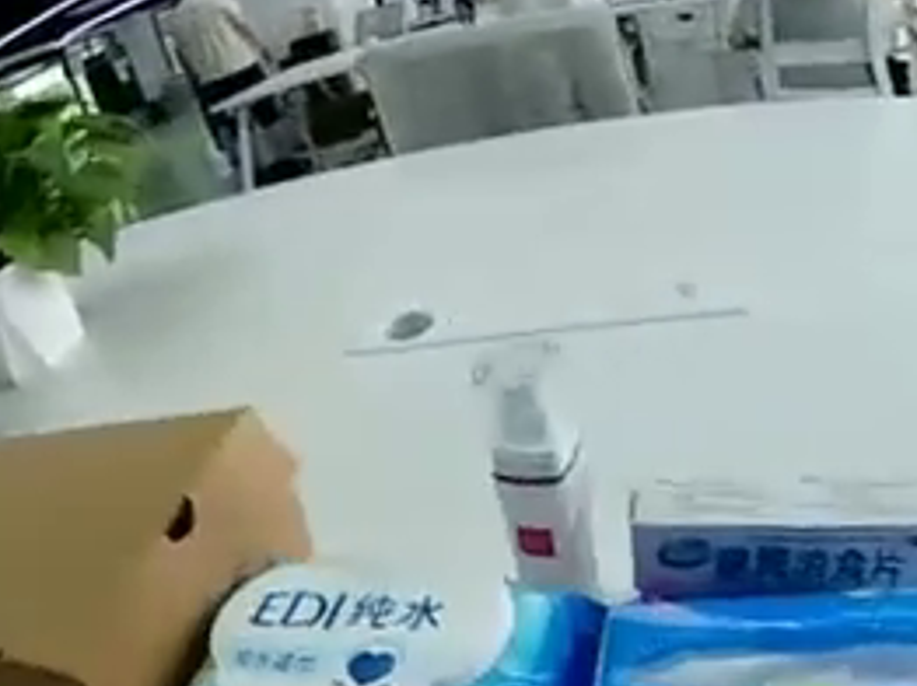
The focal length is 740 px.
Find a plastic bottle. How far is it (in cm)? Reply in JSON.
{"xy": [540, 481], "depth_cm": 25.1}
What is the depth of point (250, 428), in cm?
32.4
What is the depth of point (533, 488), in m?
0.254
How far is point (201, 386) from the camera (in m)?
0.602
